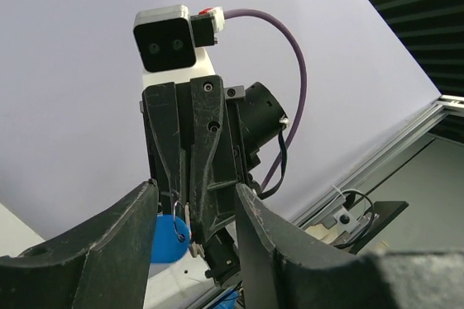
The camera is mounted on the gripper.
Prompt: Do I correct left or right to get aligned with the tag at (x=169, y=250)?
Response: left

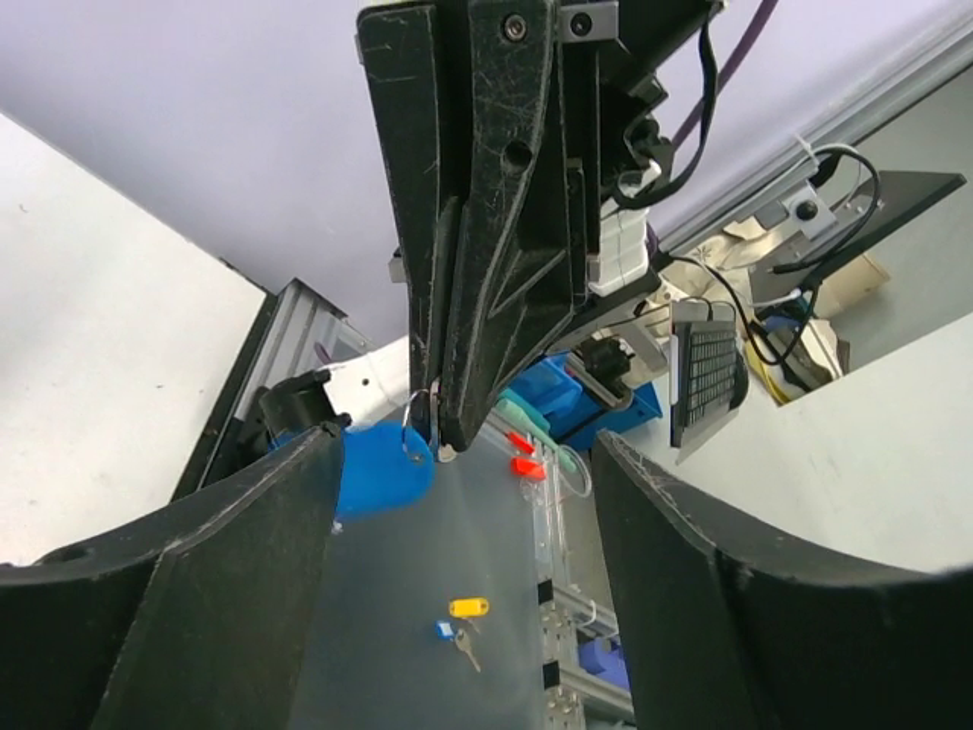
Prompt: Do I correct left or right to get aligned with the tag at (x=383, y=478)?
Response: left

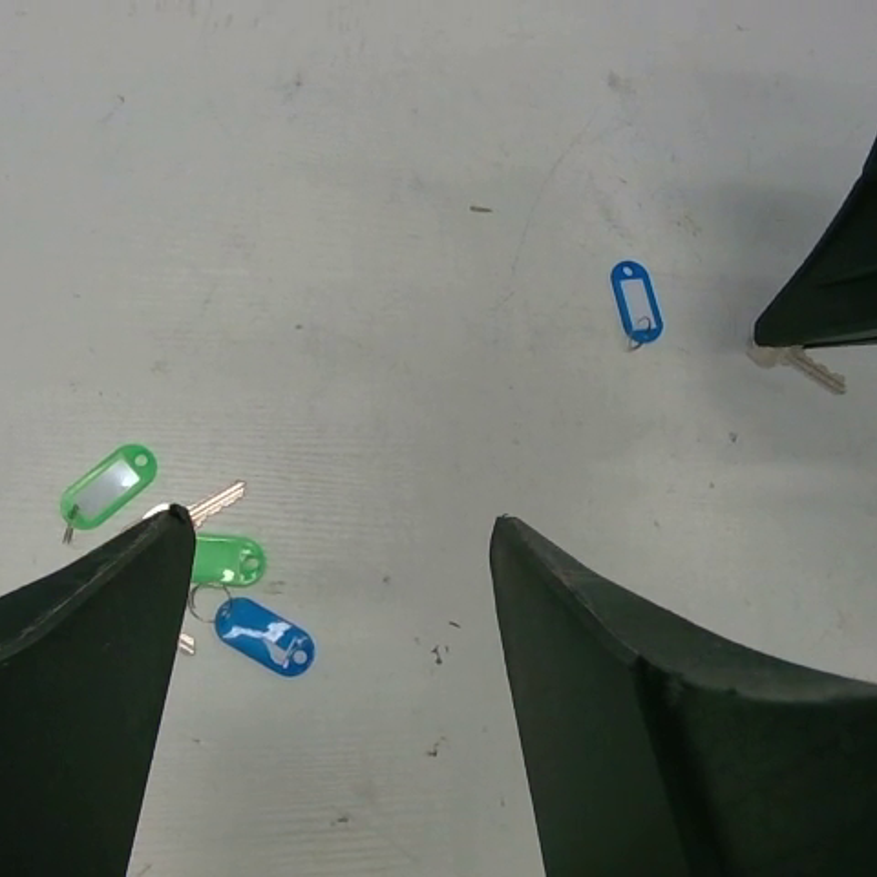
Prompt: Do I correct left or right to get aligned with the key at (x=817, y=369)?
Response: right

